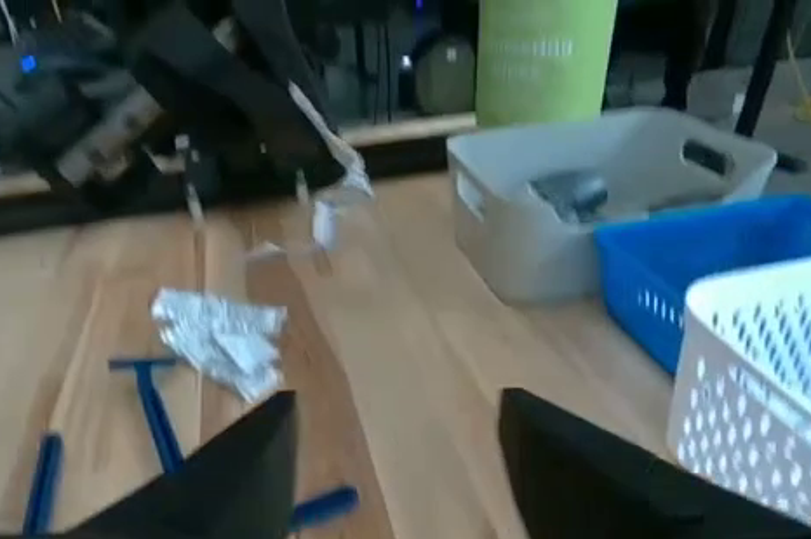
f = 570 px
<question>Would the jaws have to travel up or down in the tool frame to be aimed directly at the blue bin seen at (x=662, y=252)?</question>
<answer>down</answer>
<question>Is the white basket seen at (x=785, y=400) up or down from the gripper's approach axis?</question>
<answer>down</answer>
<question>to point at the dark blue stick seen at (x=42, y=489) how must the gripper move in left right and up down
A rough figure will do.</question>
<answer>left 16 centimetres, down 12 centimetres</answer>
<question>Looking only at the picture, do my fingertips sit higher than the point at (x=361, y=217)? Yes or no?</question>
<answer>no</answer>
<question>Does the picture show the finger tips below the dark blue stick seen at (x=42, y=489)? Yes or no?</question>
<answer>no</answer>
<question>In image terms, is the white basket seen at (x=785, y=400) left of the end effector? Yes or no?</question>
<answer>no</answer>
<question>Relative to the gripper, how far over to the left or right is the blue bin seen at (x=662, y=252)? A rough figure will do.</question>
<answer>right 19 centimetres</answer>
